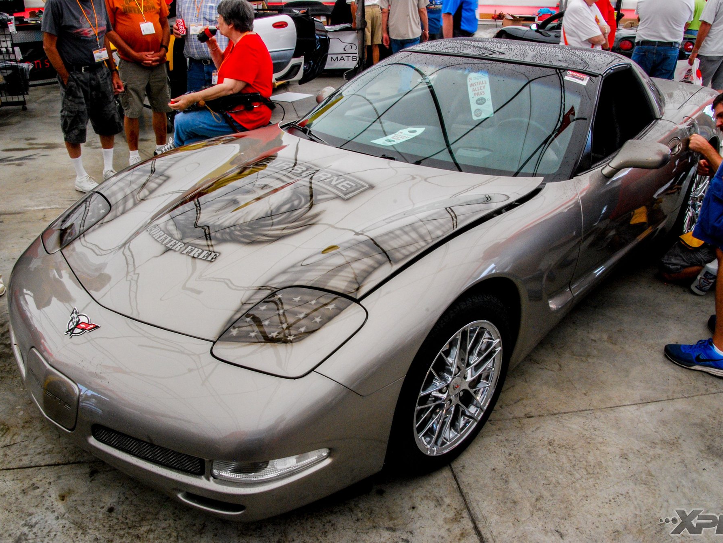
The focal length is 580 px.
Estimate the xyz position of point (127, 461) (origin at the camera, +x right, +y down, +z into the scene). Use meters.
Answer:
(-0.67, 0.54, 1.66)

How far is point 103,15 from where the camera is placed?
457 centimetres

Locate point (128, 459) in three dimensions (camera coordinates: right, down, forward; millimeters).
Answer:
(-665, 535, 1658)

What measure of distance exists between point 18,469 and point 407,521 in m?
1.39

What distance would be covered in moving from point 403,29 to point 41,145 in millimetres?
4571

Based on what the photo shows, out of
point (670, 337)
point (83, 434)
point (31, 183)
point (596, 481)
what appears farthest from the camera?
point (31, 183)

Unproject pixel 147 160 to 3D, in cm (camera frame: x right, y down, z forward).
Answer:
(-104, -54, 283)

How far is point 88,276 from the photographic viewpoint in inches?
79.3

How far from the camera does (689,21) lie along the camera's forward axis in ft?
20.7

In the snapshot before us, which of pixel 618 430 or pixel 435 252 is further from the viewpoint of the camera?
pixel 618 430

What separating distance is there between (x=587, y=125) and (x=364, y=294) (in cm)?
149

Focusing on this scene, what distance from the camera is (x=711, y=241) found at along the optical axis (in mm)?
2753

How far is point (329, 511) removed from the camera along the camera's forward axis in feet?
6.39

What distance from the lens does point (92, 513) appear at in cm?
191

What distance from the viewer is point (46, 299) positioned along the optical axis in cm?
197

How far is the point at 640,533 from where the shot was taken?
1925 millimetres

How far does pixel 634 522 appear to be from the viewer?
1.96 metres

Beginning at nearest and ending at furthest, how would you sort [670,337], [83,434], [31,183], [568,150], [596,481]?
[83,434] → [596,481] → [568,150] → [670,337] → [31,183]

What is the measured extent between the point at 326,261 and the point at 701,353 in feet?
6.51

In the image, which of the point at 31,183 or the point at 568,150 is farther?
the point at 31,183

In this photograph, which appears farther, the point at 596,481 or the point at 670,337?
the point at 670,337

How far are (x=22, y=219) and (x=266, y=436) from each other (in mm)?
3401

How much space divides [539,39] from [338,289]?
8345 millimetres
